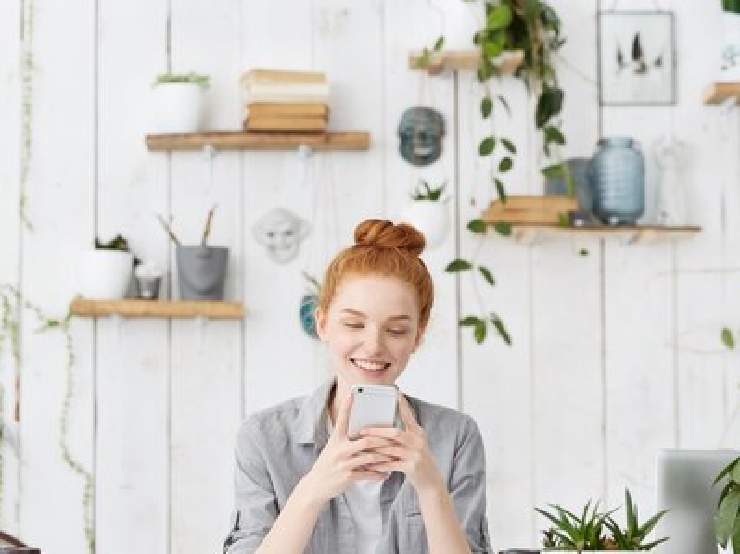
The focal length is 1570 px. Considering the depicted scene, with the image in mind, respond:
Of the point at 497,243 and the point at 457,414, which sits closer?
the point at 457,414

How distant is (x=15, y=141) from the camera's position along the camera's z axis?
4.04 meters

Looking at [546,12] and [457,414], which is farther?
[546,12]

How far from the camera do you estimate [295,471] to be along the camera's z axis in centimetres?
268

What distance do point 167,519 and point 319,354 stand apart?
57 centimetres

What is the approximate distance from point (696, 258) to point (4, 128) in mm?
1833

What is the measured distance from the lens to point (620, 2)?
417cm

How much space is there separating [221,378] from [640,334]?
110 cm

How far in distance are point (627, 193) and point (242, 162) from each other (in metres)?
1.00

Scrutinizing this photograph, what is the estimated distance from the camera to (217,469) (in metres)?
4.01

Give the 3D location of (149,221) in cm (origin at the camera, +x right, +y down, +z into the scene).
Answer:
(-57, -14, 405)

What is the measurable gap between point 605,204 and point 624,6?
56cm

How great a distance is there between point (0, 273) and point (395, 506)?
5.70 ft

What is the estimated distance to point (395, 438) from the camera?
2301 millimetres

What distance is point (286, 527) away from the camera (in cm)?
240

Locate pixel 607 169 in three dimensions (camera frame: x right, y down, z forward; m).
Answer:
(0.61, -0.28, 4.03)

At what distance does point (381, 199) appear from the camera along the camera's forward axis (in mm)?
4089

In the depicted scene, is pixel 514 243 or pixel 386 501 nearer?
pixel 386 501

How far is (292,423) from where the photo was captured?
2706mm

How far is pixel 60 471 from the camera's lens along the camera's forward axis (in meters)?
3.98

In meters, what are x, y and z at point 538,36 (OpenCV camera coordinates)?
(0.44, -0.62, 4.05)
